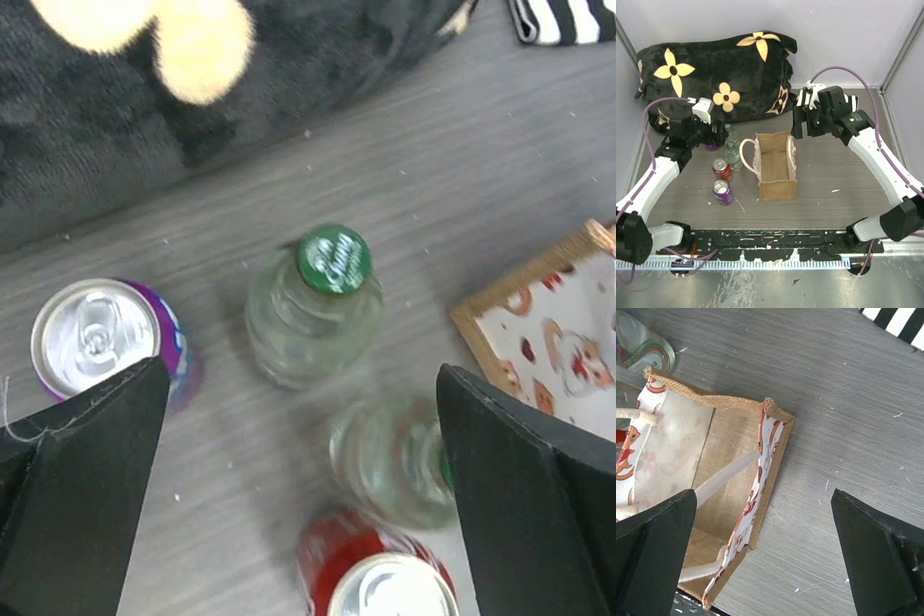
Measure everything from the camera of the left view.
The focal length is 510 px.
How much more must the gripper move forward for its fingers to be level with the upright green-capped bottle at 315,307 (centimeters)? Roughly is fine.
4
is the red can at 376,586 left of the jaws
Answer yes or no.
no
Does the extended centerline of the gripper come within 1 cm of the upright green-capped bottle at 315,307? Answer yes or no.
no
